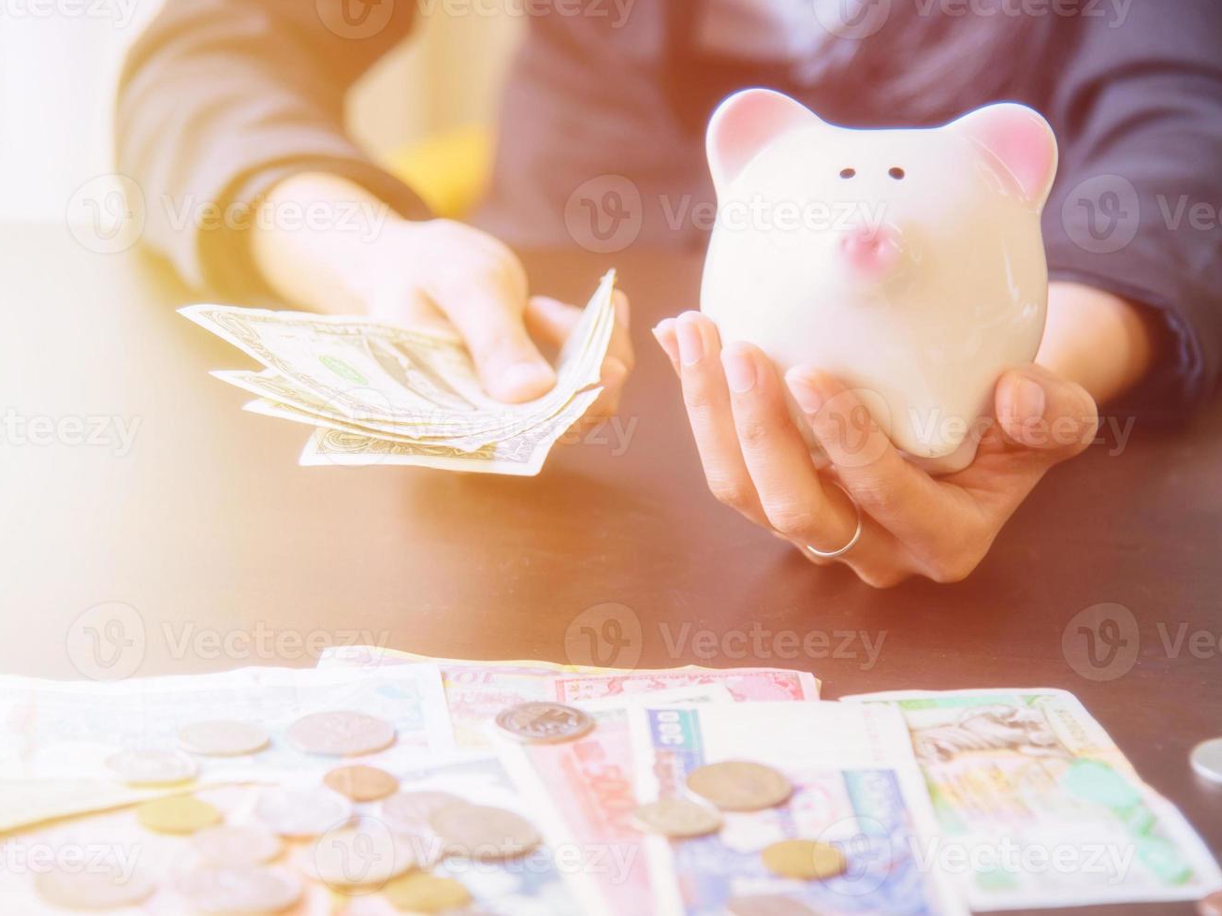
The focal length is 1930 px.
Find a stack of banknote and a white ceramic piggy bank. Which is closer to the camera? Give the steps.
Stack of banknote: pixel (404, 387), depth ≈ 61.9 cm
White ceramic piggy bank: pixel (883, 256), depth ≈ 47.0 cm
Comparison: 47.0 < 61.9
Closer: white ceramic piggy bank
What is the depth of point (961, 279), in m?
0.48
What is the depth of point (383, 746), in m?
0.44
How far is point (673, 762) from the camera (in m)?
0.44
